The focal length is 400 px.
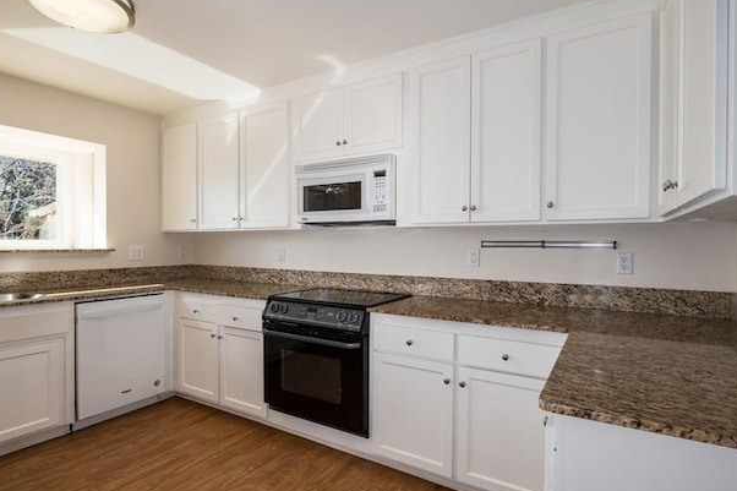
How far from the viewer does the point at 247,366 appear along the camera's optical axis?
267cm

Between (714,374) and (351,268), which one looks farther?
(351,268)

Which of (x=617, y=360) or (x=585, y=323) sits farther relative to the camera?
(x=585, y=323)

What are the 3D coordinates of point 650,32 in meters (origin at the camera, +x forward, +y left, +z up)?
(1.75, -1.21, 0.91)

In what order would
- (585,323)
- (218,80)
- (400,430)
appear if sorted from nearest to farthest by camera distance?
(585,323) → (400,430) → (218,80)

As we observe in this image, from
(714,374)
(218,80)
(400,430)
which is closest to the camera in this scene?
(714,374)

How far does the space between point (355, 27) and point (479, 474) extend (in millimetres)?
2292

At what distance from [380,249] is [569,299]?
122 cm

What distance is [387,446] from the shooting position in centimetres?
213

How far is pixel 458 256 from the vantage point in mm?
2520

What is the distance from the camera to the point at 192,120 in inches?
132

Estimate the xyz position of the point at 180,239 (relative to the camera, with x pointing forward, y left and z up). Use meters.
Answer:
(3.79, 1.79, 0.06)

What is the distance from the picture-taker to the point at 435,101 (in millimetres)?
2249

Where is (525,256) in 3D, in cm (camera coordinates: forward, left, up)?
(233, -91, -6)

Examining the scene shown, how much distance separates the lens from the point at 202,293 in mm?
2880

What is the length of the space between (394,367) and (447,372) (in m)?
0.29

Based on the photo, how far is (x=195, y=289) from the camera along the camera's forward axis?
293cm

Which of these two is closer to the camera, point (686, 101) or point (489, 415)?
point (686, 101)

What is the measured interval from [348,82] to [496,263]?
145 cm

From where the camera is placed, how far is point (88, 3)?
5.71 ft

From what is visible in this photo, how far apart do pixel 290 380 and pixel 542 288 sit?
1572 millimetres

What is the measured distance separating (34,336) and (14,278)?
2.06 ft

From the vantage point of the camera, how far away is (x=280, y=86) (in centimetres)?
284
